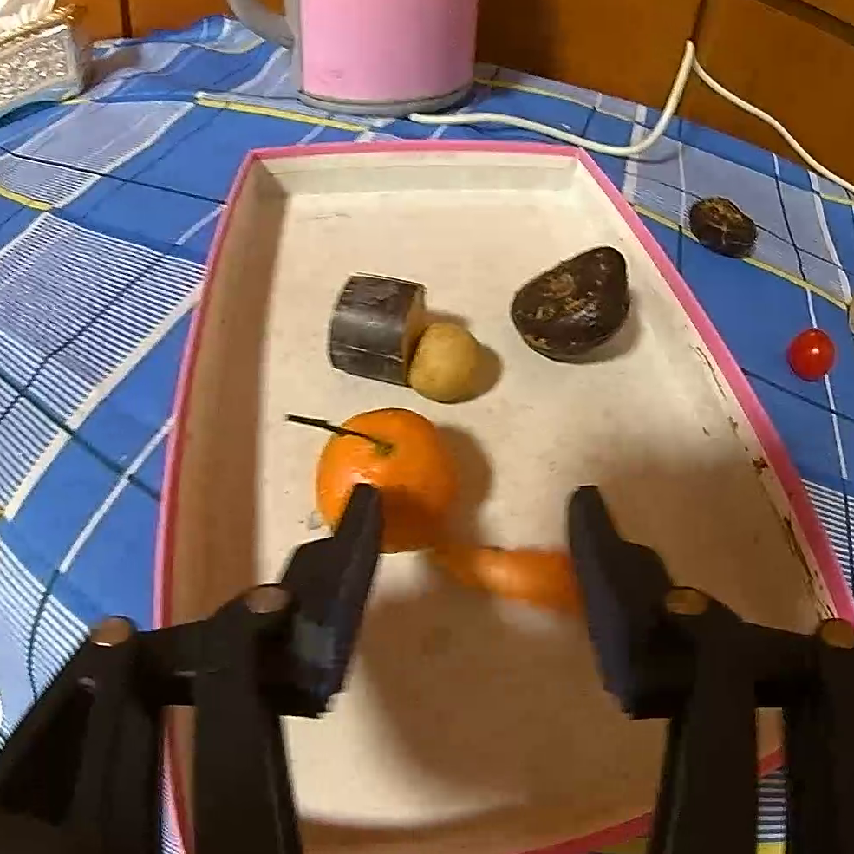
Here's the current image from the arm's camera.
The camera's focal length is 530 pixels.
Judging by eye, the carrot at pixel (537,576) is 0.142m from the camera.
Comparing how far the pink-rimmed tray at pixel (474,745) and the pink kettle at pixel (378,21) are from the camera, the nearer is the pink-rimmed tray.
The estimated width of the dark lumpy fruit at pixel (575,306) is 0.046m.
